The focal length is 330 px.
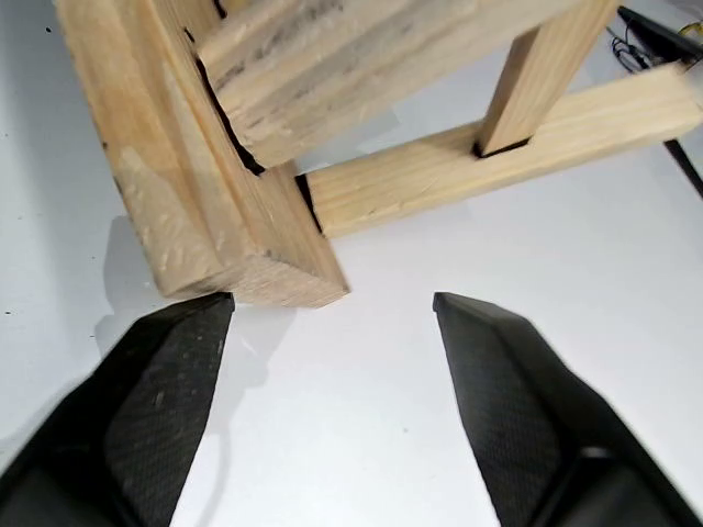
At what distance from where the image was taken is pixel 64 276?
156mm

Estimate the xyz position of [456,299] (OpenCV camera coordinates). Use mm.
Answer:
(32, 5, 95)

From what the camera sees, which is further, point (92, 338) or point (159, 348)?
point (92, 338)

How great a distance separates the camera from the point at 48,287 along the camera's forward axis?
153mm

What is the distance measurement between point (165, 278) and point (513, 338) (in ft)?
0.272

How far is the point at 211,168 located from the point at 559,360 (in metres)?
0.089

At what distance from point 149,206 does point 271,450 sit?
5.20 inches

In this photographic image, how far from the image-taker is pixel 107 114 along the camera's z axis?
89 millimetres

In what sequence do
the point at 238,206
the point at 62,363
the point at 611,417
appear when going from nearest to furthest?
the point at 611,417 < the point at 238,206 < the point at 62,363

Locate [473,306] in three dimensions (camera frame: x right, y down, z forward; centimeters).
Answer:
(3.3, 0.6, 8.4)

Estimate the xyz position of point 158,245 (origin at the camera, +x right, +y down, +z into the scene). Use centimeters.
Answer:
(-4.8, -1.0, 8.6)

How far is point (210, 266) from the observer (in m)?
0.084

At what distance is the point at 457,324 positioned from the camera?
0.088 meters

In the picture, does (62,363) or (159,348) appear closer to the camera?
(159,348)

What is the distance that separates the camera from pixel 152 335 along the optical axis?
2.65 inches

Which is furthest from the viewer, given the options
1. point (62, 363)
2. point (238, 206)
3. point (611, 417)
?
point (62, 363)

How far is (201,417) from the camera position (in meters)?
0.082

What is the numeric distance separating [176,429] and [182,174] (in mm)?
61

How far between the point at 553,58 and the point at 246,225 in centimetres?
12.3

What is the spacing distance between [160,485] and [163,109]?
0.088 meters

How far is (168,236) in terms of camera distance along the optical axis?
0.085m

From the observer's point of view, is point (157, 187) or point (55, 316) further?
point (55, 316)

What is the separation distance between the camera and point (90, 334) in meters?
0.154
